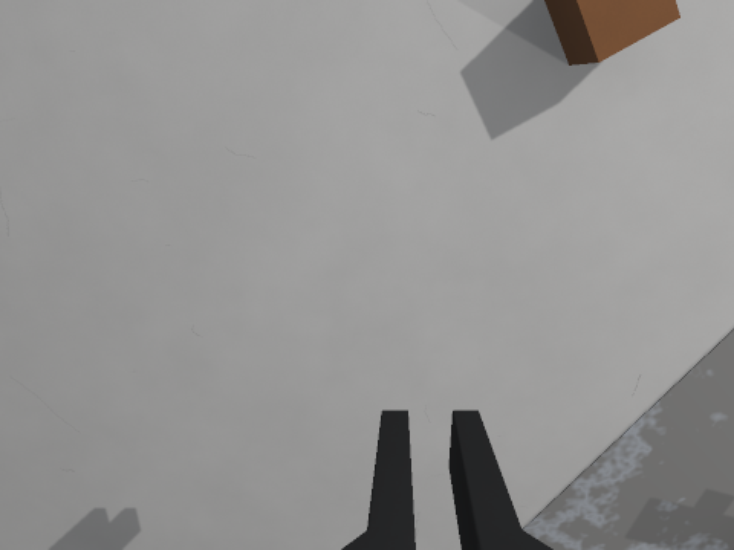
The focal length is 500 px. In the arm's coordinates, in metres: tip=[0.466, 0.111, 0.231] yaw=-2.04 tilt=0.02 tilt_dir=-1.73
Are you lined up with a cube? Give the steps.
Cube: pixel (606, 25)
Going straight down, the gripper lands at: (402, 246)
Error right in the picture ≈ 0.075 m
Error up in the picture ≈ 0.101 m
Picture right, in the arm's axes = (cos(yaw), sin(yaw)) = (cos(-2.04), sin(-2.04)) = (-0.452, -0.892)
Picture up, in the arm's axes = (-sin(yaw), cos(yaw)) = (0.892, -0.452)
Move = error right × picture right + error up × picture up = 0.075 × (-0.452, -0.892) + 0.101 × (0.892, -0.452) = (0.056, -0.113) m
Target = tip + move = (0.466, 0.111) + (0.056, -0.113) = (0.522, -0.002) m
Distance to move = √(0.056² + (-0.113)²) = 0.126 m
Lined up (within 0.02 m)? 0.126 ≥ 0.02, so no
